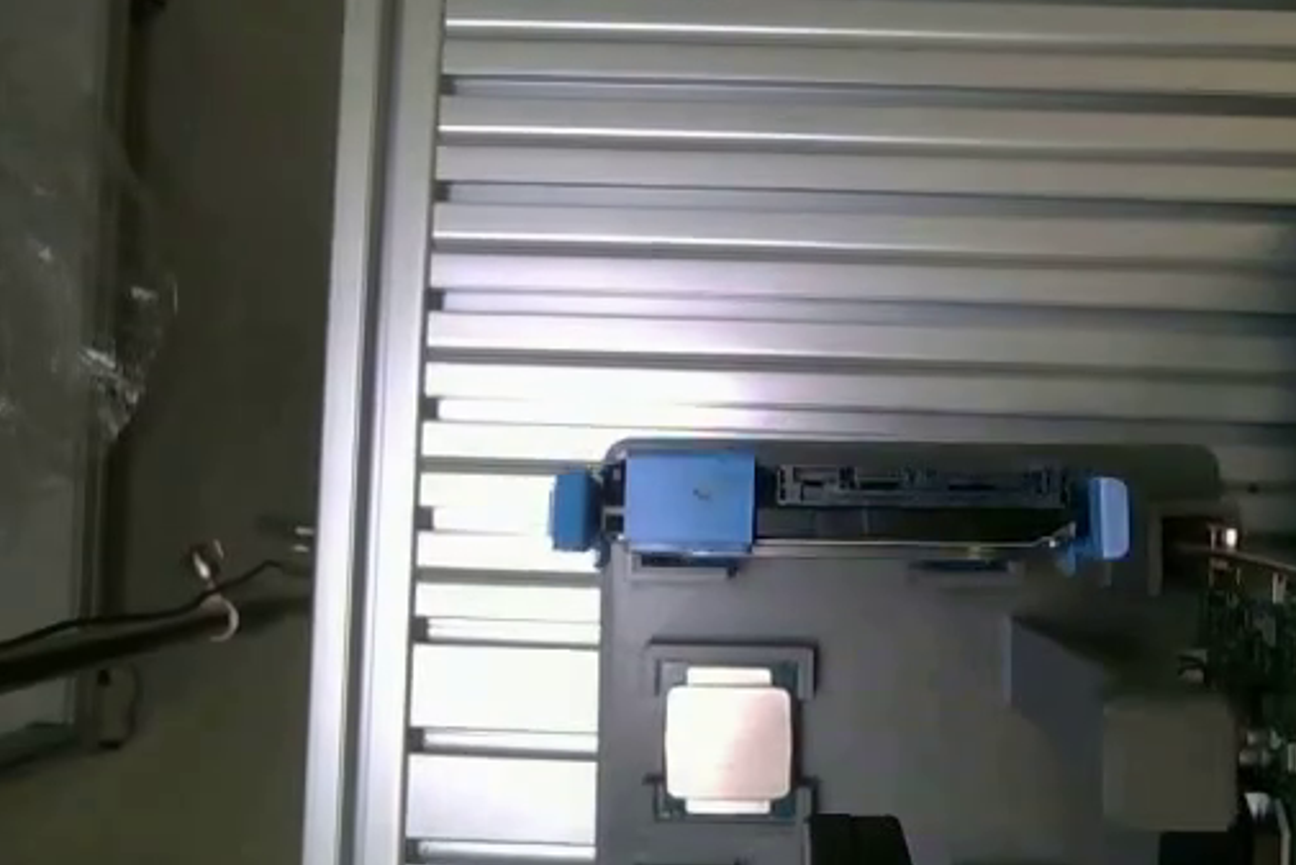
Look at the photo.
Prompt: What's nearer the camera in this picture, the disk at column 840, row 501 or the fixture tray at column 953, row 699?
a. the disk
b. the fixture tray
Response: a. the disk

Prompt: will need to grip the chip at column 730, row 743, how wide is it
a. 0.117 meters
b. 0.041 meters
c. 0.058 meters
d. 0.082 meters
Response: b. 0.041 meters

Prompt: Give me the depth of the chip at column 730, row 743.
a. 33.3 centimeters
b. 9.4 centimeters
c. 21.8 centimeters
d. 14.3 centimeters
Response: a. 33.3 centimeters

